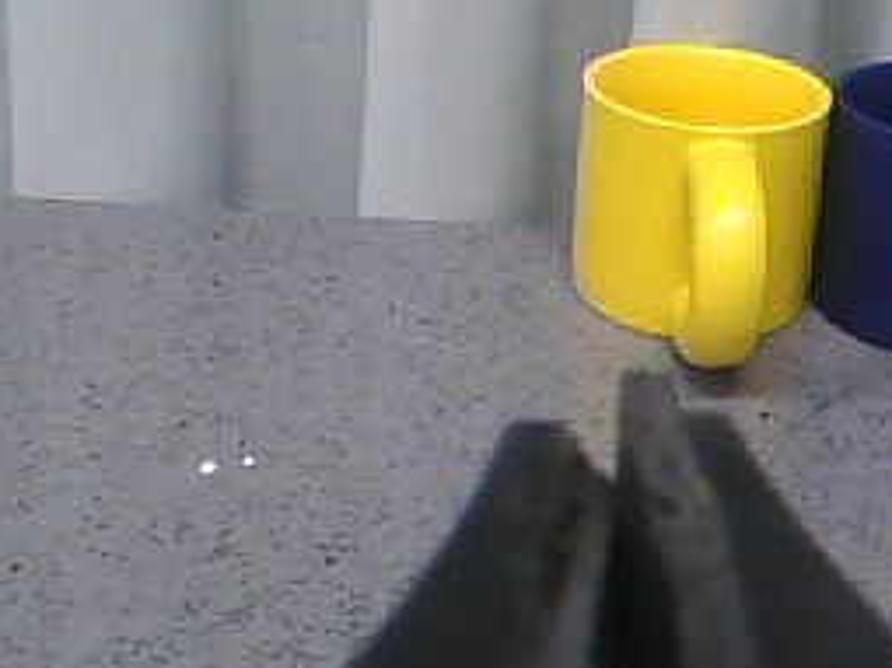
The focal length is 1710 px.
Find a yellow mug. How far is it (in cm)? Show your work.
Pixel: (701, 138)
Endpoints: (580, 197), (813, 214)
Size in the image = √((813 - 580)² + (214 - 197)²) = 234 px
Real size ≈ 8.3 cm
Depth = focal length · real size / size in the image = 1710 · 8.3 / 234 = 60.7 cm
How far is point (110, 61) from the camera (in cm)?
66.4
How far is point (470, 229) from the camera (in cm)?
68.0
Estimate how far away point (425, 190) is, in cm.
68.3
